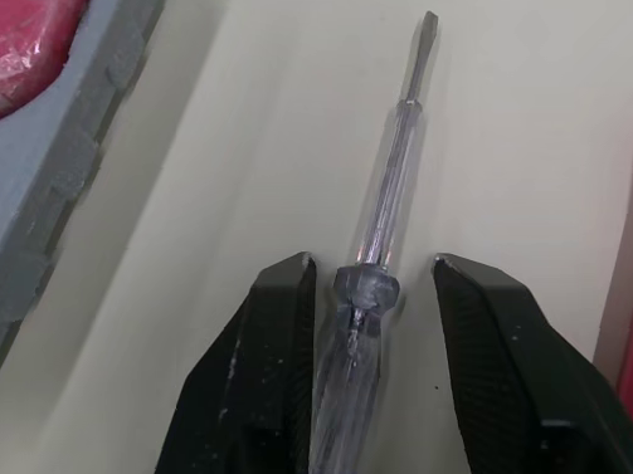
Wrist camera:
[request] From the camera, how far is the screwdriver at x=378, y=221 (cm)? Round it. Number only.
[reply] 10
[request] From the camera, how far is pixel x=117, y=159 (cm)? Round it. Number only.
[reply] 10
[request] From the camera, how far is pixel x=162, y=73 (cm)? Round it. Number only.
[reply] 11
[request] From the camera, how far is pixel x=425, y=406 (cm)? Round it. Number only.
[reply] 9
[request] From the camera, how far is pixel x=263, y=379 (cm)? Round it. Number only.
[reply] 6
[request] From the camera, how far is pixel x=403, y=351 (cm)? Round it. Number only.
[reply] 10
